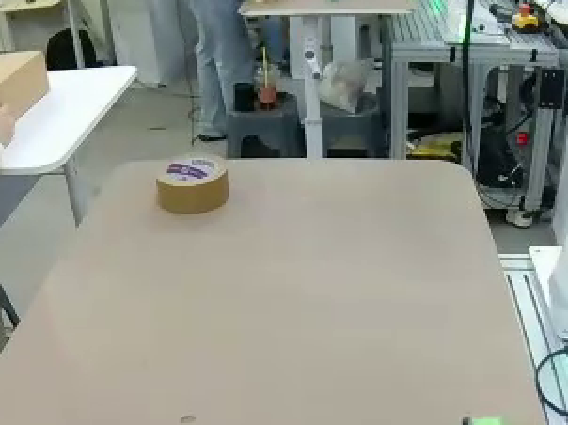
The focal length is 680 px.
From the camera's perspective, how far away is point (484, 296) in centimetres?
80.3

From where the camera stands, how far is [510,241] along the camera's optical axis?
8.191 ft

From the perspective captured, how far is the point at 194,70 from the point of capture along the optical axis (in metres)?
4.274

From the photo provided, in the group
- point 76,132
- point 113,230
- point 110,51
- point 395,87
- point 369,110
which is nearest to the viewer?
point 113,230

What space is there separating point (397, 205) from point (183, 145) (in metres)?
2.457

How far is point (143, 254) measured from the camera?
0.907 m

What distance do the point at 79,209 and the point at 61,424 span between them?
975 mm

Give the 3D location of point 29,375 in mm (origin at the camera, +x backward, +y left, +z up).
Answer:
(-701, 280, -179)

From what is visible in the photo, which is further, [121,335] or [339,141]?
[339,141]

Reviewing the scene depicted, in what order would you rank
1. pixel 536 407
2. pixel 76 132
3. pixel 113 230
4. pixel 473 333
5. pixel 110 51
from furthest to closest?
pixel 110 51
pixel 76 132
pixel 113 230
pixel 473 333
pixel 536 407

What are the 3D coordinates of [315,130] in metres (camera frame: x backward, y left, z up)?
(-2.574, -0.120, 0.310)

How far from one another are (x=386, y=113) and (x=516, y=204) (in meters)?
0.626

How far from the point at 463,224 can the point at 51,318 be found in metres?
0.569

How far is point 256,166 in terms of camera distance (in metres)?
1.121

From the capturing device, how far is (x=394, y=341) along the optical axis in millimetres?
742

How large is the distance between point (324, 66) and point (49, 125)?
1.701 meters

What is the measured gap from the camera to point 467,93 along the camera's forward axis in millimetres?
2414

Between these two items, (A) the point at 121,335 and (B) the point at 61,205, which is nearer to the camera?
(A) the point at 121,335

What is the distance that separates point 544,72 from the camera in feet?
7.433

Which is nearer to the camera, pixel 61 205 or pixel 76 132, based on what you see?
pixel 76 132

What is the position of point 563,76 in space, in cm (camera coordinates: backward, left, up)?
(-227.1, -100.2, 48.8)

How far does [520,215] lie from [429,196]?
68.01 inches

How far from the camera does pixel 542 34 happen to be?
91.81 inches
